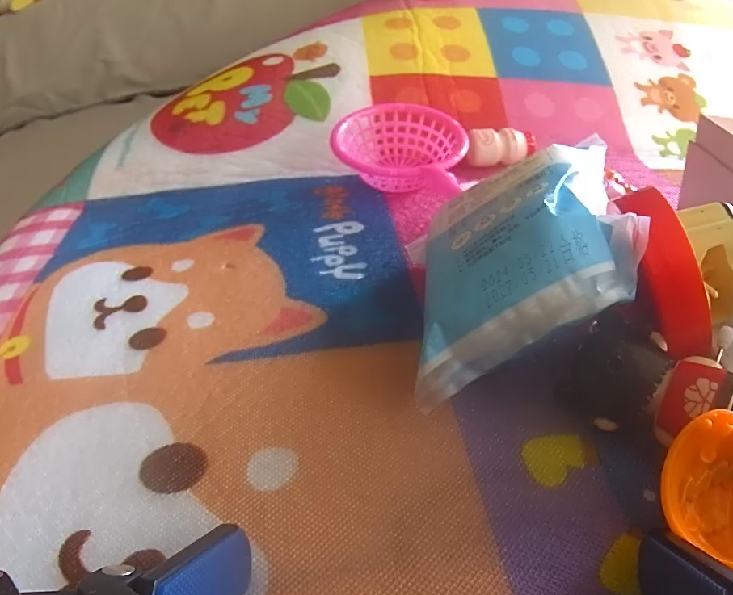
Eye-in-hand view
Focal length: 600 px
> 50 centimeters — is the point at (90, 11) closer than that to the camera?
nope
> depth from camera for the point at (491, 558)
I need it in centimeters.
14.1 centimeters
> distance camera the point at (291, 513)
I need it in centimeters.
16.0 centimeters
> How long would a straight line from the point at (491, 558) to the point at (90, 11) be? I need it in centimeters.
128.9 centimeters
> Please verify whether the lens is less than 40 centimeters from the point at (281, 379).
yep
